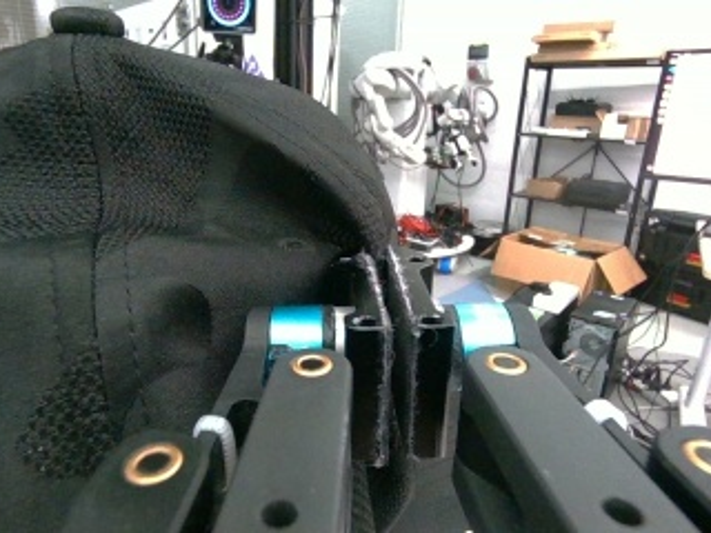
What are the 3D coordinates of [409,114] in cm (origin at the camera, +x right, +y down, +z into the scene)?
(31.6, -89.6, 286.2)

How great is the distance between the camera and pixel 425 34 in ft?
10.44

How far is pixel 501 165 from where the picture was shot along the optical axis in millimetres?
3138

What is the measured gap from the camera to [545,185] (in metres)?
2.94

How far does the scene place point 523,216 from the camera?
3.16 meters

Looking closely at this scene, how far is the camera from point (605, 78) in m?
2.73

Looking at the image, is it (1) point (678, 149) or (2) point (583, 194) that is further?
(2) point (583, 194)

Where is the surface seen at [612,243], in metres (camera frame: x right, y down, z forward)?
(1.380, -0.126, 2.679)

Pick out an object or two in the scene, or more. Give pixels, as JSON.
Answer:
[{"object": "cap", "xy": [61, 254]}]

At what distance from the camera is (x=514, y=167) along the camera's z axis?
3034 millimetres

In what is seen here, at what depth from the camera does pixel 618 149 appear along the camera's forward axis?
9.109 feet

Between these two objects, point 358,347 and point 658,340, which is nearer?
point 358,347

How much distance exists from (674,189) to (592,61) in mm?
800

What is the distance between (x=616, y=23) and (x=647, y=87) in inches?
14.86

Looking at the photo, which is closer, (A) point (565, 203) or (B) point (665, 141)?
(B) point (665, 141)

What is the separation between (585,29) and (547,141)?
64.5 centimetres

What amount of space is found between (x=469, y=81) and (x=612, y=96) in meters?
0.82

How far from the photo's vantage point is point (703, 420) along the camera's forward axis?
151.2 cm
